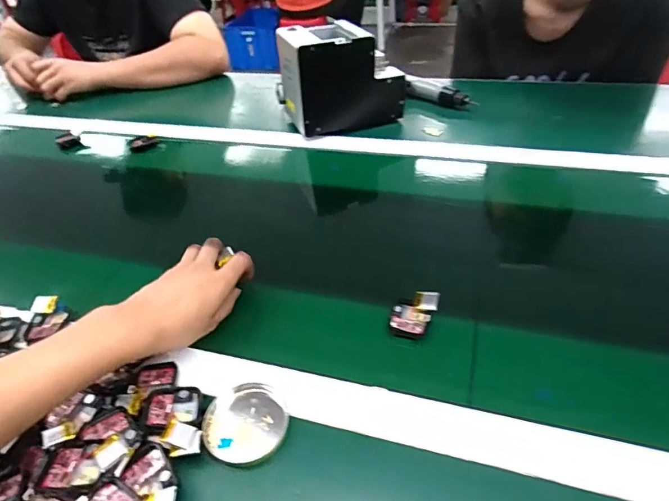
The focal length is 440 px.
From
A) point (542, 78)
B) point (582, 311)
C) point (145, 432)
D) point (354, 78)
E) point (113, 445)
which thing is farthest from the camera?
point (582, 311)

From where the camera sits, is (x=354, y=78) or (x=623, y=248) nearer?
(x=354, y=78)

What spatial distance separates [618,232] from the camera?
959 millimetres

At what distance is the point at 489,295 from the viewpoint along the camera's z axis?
3.827 feet

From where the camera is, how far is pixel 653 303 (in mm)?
923

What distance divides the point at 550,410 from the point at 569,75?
790 millimetres

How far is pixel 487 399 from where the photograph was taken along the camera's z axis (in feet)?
1.195

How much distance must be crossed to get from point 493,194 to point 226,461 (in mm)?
762

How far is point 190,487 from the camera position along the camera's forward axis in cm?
32.5

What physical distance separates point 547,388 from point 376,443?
5.77 inches

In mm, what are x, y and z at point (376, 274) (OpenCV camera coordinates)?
(87, 50, 909)

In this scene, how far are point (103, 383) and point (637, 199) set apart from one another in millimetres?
1001

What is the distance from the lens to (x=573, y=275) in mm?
1047

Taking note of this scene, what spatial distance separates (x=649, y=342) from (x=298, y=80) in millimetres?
890

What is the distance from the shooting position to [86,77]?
94.8 cm

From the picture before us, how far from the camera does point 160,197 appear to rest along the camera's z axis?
1.346 meters

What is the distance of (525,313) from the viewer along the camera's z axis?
3.689 feet

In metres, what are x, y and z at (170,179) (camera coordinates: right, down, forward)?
(-0.486, -0.211, 1.311)

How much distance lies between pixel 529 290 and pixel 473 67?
55.7 centimetres

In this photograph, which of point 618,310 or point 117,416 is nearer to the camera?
point 117,416

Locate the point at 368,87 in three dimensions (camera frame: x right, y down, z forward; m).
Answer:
(0.055, -0.262, 0.713)

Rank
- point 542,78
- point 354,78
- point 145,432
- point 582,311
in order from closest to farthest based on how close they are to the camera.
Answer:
point 145,432, point 354,78, point 542,78, point 582,311

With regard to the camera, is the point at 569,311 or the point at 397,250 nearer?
the point at 397,250
